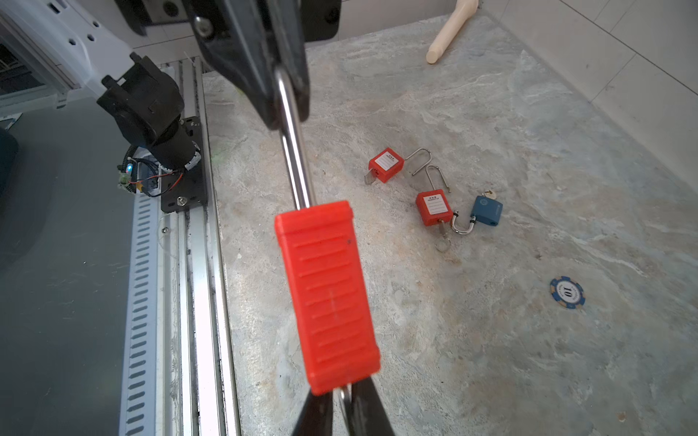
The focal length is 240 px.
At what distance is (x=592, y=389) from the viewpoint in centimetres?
27.7

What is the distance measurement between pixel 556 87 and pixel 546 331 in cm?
46.5

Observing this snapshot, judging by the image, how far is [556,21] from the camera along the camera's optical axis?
1.680 ft

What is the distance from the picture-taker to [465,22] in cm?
60.4

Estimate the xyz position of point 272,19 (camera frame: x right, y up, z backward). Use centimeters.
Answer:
(-1.8, 5.6, -6.9)

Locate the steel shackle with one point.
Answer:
[296, 162]

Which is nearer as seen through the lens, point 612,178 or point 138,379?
point 138,379

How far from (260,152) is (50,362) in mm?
396

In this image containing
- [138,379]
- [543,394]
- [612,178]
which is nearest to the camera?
[543,394]

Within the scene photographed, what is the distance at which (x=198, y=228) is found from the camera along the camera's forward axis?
1.276 ft

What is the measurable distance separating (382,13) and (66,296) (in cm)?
82.4

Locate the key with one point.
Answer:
(344,398)

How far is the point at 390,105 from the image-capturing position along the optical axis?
489mm

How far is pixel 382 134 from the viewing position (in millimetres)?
456

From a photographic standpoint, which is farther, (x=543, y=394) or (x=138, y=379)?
(x=138, y=379)

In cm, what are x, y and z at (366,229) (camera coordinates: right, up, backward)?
(4.5, 0.7, -37.5)

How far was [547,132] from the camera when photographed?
0.441m

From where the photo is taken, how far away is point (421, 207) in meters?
0.371

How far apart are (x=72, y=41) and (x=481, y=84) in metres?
0.636
